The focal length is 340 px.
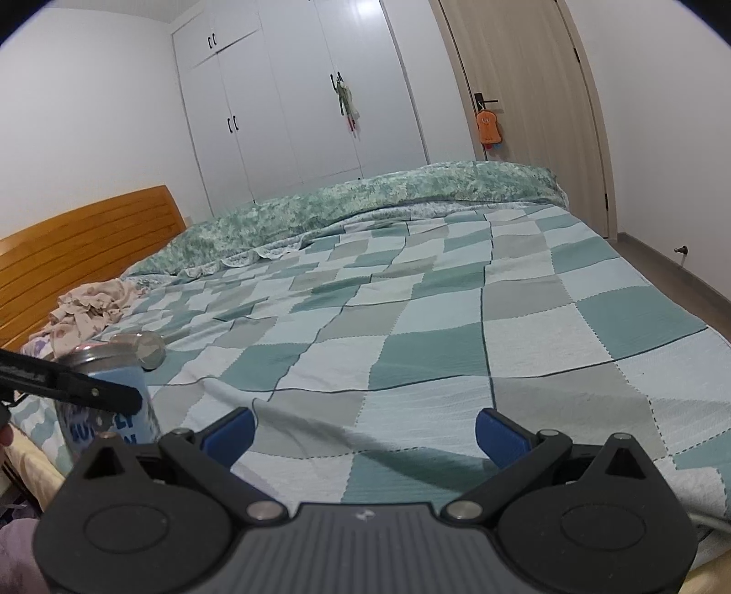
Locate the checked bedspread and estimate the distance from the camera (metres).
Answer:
[411,320], 0.387 metres

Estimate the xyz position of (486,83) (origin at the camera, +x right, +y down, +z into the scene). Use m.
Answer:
(0.721, -1.503, 1.588)

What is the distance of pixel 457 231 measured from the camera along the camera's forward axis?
715mm

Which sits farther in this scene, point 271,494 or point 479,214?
point 479,214

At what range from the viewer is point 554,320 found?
286 millimetres

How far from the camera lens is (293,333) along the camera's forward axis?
0.45 m

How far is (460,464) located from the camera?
6.57 inches

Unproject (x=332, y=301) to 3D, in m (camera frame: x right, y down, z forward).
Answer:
(-0.056, -0.043, 0.524)

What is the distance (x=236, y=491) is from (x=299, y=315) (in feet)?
1.48

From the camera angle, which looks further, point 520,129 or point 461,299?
point 520,129

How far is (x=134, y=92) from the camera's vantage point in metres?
1.54

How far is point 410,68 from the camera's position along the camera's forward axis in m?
1.65

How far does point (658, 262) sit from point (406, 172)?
1539 millimetres

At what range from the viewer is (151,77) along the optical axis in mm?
1654

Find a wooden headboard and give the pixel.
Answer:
(77,247)

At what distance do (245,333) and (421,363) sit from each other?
30.8 cm

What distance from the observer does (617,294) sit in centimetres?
27.3

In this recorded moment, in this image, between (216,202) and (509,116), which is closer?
(509,116)

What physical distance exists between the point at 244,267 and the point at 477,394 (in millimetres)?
945
